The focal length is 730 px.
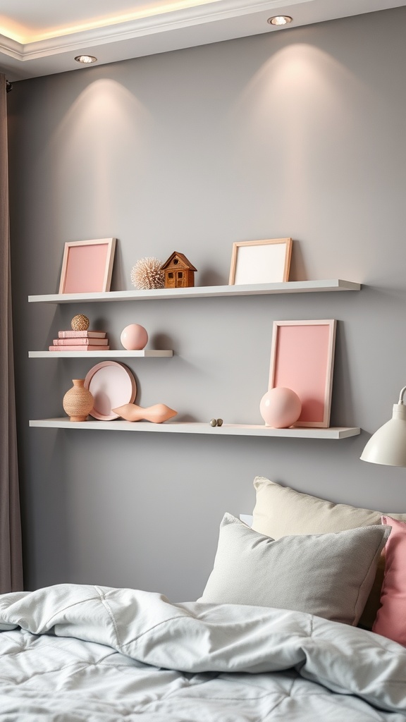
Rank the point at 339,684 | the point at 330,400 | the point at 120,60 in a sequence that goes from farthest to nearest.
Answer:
1. the point at 120,60
2. the point at 330,400
3. the point at 339,684

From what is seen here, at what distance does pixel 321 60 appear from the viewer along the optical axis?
2.69 metres

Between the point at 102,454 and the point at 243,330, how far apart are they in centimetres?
86

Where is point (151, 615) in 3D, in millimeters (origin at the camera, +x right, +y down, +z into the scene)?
(-133, 652, 1882)

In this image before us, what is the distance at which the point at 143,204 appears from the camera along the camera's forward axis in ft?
10.0

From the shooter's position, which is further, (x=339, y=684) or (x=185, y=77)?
(x=185, y=77)

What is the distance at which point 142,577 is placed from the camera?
10.0 feet

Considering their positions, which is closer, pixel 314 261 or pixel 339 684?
pixel 339 684

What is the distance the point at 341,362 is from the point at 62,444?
4.41 ft

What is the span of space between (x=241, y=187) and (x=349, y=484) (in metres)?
1.20

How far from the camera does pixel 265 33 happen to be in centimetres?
279

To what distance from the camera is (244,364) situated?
9.31 feet

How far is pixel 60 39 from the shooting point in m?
2.96

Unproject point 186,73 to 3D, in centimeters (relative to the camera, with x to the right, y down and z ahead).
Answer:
(-7, -116, 296)

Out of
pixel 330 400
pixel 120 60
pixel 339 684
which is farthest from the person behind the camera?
pixel 120 60

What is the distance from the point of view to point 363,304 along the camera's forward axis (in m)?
2.61

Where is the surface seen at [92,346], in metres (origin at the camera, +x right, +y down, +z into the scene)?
(-0.46, -0.06, 3.03)

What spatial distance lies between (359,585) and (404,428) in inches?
18.5

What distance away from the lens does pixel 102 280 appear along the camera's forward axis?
3.11m

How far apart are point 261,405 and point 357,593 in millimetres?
775

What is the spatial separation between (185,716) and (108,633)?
39 centimetres

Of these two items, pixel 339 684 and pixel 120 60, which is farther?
pixel 120 60

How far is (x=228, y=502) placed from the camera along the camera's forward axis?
2871 millimetres
